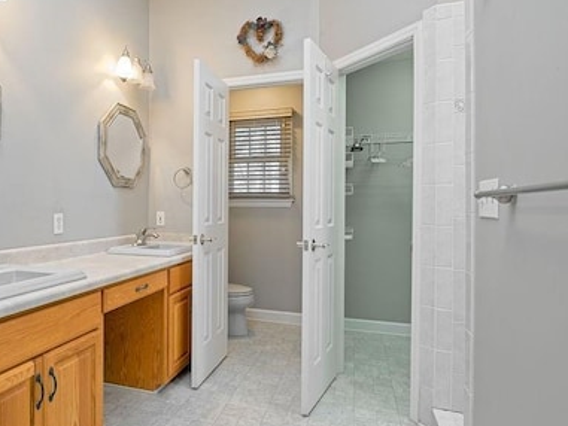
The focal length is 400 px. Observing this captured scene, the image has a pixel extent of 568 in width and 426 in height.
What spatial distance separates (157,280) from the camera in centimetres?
226

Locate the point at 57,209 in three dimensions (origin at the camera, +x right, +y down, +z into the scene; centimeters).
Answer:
(-135, -2, 219)

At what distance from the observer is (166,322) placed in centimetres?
238

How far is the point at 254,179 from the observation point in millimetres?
4109

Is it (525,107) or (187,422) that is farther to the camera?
(187,422)

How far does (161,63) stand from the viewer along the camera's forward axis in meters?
3.28

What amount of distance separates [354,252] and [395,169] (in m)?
0.85

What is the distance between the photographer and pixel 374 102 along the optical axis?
3.94 metres

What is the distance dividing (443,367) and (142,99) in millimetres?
2769

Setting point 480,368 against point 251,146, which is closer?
point 480,368

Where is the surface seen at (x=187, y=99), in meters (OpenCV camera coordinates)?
(-0.82, -0.94, 3.24)

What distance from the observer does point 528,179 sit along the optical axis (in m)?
1.16

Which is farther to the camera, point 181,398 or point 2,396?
point 181,398

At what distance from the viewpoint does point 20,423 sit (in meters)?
1.24

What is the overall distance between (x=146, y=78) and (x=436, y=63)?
78.2 inches

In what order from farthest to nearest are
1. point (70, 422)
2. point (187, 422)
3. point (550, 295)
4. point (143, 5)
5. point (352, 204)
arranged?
point (352, 204) → point (143, 5) → point (187, 422) → point (70, 422) → point (550, 295)

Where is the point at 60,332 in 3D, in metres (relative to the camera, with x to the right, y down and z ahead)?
(-0.87, 0.47, 1.43)

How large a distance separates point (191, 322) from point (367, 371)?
1.30m

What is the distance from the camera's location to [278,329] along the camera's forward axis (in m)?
3.80

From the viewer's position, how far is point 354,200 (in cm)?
398

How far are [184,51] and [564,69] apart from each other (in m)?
2.89

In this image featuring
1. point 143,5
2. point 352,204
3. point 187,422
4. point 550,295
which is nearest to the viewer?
point 550,295

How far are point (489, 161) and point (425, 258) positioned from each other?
3.03 feet
